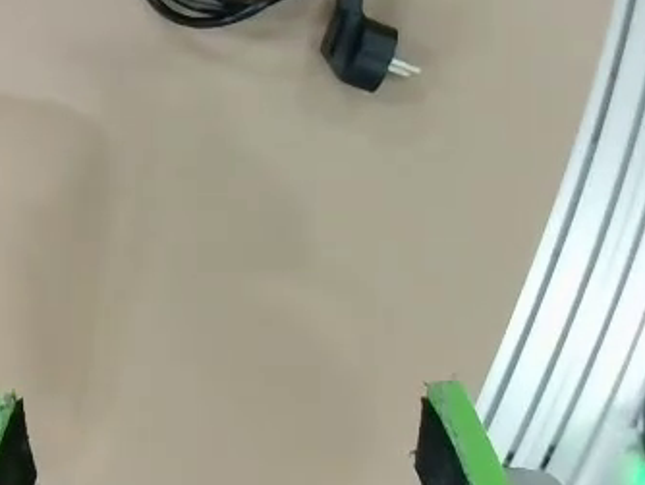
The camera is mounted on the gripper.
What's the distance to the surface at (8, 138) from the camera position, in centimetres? Around 41.0 centimetres.
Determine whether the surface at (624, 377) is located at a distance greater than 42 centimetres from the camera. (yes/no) Yes.
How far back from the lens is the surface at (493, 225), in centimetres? Around 38.5 centimetres.
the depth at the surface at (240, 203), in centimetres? Around 39.8 centimetres.
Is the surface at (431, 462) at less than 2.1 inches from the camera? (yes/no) No.
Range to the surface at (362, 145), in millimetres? Around 390 millimetres.
